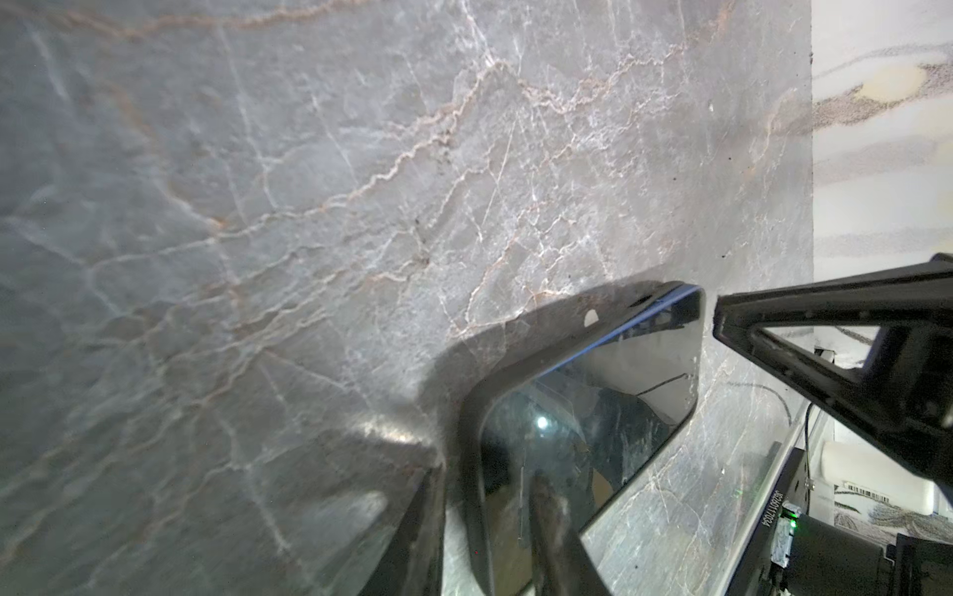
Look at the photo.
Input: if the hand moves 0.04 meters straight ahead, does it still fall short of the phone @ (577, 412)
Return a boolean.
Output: false
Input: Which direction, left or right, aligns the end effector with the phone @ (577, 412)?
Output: right
